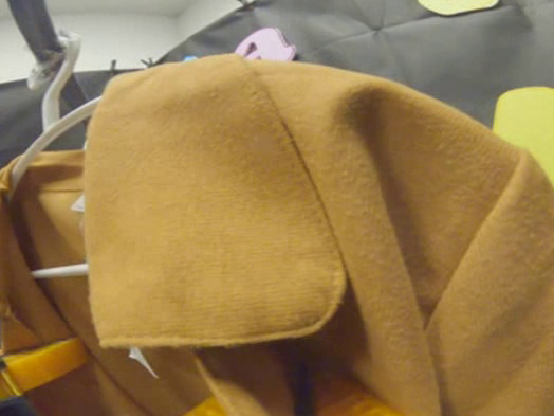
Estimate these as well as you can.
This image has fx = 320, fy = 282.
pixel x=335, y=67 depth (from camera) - 588 mm
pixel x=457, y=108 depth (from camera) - 438 mm
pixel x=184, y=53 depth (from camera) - 833 mm
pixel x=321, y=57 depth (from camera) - 605 mm
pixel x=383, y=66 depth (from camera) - 513 mm
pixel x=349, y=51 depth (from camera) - 553 mm
